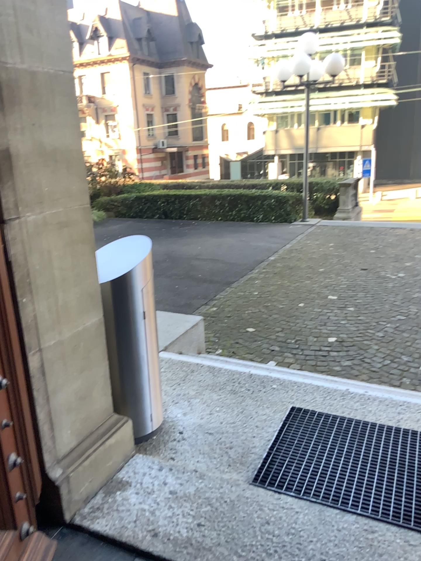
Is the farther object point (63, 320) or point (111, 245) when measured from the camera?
point (111, 245)

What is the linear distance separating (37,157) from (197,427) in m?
1.66

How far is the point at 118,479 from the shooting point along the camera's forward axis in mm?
2168

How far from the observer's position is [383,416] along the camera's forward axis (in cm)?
261

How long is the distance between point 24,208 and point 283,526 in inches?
62.3

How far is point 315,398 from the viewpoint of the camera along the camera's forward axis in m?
2.84

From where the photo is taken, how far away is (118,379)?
2344mm

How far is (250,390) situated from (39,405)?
1486 mm

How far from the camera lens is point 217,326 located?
4996 millimetres

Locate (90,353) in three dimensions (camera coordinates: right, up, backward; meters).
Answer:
(-0.55, -0.36, -2.12)

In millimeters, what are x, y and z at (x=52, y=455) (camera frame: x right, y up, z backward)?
(-638, -738, -1889)

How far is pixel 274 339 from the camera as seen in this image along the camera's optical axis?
187 inches

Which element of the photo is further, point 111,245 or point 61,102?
point 111,245

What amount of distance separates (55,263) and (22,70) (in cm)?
70

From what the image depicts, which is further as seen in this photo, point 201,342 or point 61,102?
point 201,342

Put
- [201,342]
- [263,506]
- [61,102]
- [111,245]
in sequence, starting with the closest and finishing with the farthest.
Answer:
1. [61,102]
2. [263,506]
3. [111,245]
4. [201,342]

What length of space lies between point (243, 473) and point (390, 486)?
653 mm

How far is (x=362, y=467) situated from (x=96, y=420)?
127 centimetres

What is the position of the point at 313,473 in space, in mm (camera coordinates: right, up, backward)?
(482, -923, -2154)

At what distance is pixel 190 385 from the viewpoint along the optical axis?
3.03 meters

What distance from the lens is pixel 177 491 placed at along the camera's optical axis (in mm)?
2090

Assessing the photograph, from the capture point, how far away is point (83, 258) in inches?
79.3

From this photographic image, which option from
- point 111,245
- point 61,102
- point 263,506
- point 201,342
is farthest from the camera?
point 201,342
